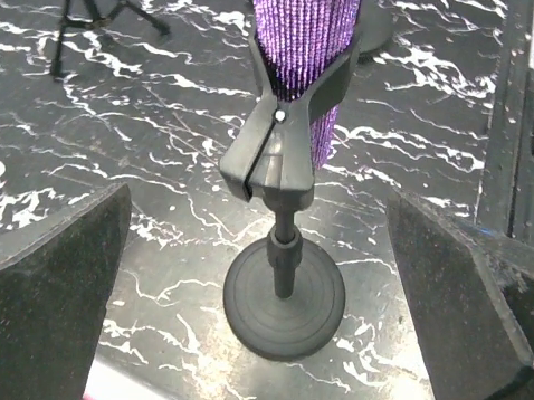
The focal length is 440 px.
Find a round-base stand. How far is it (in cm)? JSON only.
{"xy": [279, 329], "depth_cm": 36.9}
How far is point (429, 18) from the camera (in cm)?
59.1
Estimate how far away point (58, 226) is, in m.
0.101
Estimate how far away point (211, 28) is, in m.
0.592
